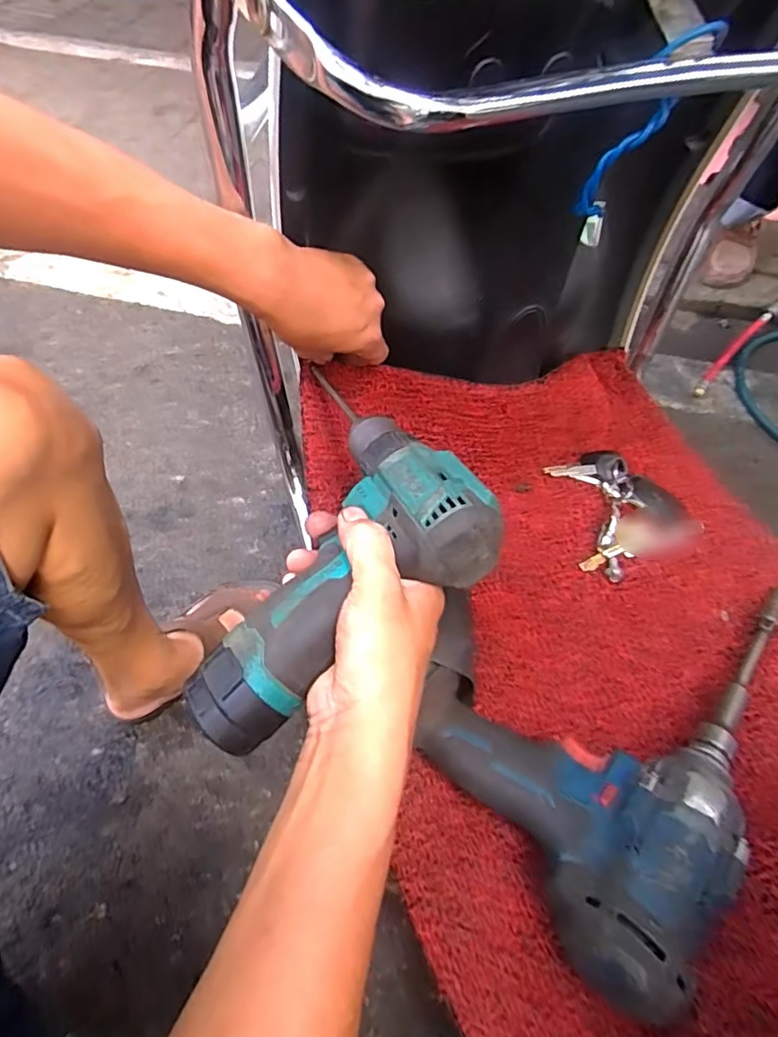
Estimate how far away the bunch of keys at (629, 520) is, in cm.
52.9
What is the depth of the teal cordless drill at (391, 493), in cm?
32.9
